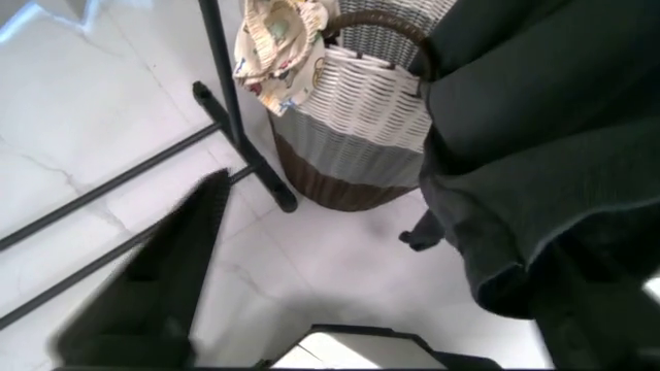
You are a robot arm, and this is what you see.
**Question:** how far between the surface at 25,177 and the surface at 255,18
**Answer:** Approximately 73.5 cm

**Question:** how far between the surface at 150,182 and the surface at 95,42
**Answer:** Approximately 45.0 cm

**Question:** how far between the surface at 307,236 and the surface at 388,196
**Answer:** Approximately 21.1 cm

